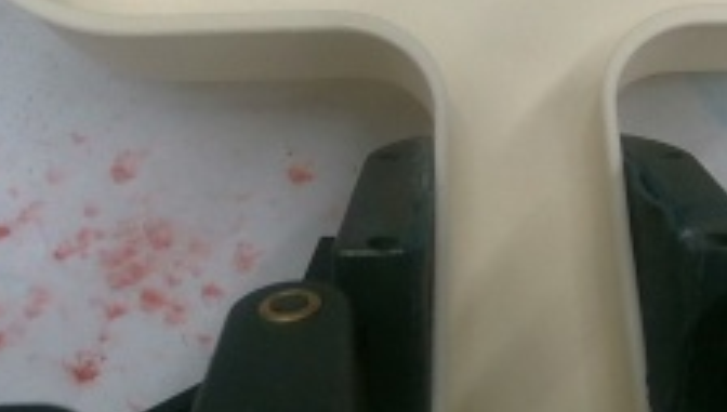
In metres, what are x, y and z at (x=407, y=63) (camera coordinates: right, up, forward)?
(0.007, 0.020, 0.101)

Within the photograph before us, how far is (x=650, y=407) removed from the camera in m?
0.080

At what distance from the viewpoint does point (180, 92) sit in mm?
142

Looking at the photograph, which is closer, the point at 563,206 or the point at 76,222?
the point at 563,206

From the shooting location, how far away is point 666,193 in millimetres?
81

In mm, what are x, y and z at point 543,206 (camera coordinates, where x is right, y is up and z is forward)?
(26, 0, 99)

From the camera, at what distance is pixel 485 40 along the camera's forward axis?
0.111 metres

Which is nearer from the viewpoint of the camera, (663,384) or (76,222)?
(663,384)

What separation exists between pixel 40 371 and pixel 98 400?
0.040ft

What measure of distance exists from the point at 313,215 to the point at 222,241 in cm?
1.7

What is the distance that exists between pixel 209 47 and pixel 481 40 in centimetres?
4.1

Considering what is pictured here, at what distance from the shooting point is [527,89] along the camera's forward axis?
4.20 inches

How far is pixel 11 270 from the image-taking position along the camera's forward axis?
140 millimetres

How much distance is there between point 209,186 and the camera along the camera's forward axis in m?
0.137

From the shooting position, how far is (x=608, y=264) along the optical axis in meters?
0.092

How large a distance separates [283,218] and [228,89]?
0.091 ft

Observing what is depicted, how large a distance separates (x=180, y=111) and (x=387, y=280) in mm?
81

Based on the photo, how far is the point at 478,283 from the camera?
95 mm

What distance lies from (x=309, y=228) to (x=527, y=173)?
4.6 cm

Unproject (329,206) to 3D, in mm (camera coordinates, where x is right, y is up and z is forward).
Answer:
(-6, 0, 132)

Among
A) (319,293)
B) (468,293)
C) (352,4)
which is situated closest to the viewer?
(319,293)

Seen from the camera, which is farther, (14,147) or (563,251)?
(14,147)

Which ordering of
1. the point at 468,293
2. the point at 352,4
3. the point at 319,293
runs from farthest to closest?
the point at 352,4
the point at 468,293
the point at 319,293
